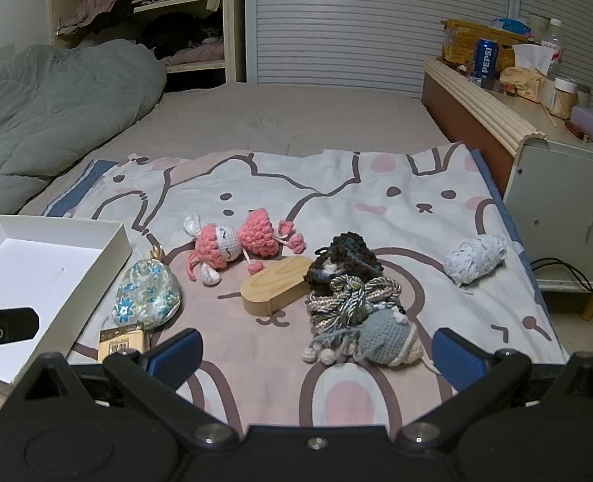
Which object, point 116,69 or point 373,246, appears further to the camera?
point 116,69

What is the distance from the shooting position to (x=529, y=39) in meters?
0.771

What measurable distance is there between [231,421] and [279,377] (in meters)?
0.062

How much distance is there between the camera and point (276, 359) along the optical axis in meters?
0.323

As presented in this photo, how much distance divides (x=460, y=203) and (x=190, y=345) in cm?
46.8

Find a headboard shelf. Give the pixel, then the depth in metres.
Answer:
(485,107), 0.528 metres

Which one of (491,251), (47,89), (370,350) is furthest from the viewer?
(47,89)

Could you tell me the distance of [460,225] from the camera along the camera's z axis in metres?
0.451

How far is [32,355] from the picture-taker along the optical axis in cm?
25.6

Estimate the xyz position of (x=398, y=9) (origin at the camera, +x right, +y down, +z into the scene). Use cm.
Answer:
(32.3, -77.0, 95.8)

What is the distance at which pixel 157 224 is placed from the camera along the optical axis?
51.0 cm

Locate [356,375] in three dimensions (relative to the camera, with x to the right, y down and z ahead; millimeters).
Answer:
(54, 123, 303)

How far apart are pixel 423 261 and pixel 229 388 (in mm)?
268

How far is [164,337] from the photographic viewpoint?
351mm

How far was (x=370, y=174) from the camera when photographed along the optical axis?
0.589 m

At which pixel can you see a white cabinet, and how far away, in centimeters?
[589,202], 41.7 centimeters

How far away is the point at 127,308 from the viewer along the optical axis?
36.0 cm

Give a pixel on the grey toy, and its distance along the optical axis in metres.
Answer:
(389,337), 0.292 metres

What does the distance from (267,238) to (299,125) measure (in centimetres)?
49.5

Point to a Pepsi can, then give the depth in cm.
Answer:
(485, 57), 70.6 cm

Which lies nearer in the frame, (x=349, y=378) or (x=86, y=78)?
(x=349, y=378)
